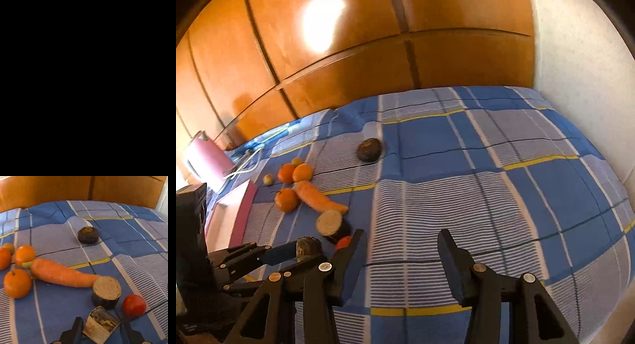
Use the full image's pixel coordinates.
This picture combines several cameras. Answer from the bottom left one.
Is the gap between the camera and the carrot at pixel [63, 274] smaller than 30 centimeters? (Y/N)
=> Y
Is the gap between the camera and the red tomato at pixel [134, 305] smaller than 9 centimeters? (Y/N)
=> N
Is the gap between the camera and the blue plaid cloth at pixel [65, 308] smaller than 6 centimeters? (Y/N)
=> N
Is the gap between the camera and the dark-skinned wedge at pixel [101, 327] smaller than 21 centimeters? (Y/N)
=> Y
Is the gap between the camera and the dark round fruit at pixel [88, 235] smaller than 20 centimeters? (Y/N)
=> N
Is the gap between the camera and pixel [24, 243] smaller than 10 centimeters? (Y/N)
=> N
